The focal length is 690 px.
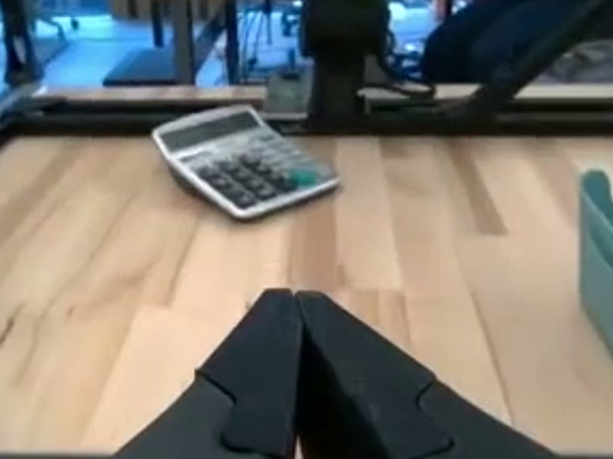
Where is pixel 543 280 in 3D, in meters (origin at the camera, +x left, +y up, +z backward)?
(-0.161, -0.035, -0.495)

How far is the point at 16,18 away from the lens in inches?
157.93

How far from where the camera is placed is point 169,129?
0.643 meters

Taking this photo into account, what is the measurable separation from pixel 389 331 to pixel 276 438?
38.5cm

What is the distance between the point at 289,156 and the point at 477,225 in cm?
18.2

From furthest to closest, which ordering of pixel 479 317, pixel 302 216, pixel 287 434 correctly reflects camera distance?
pixel 302 216
pixel 479 317
pixel 287 434

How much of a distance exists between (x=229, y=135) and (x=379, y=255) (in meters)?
0.223

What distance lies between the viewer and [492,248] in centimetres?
53.5

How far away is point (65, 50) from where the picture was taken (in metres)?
4.433

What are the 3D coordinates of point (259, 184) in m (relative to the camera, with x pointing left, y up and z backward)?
(0.042, 0.039, -0.601)

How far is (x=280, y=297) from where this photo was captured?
4.05 inches

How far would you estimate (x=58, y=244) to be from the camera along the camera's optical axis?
1.764ft

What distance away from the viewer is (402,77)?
2.655 ft

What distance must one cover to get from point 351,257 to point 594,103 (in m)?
0.416

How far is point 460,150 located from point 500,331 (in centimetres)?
30.7

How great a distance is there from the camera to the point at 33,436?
0.353m

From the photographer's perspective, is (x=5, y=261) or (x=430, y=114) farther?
(x=430, y=114)

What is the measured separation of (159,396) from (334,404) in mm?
325

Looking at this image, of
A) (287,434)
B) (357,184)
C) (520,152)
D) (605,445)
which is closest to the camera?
(287,434)

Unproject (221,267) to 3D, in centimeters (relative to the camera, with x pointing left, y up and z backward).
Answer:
(6.4, -2.8, -50.9)

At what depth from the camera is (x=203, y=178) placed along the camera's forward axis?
60.4cm

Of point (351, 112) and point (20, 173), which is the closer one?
point (20, 173)

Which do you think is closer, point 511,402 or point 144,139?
point 511,402
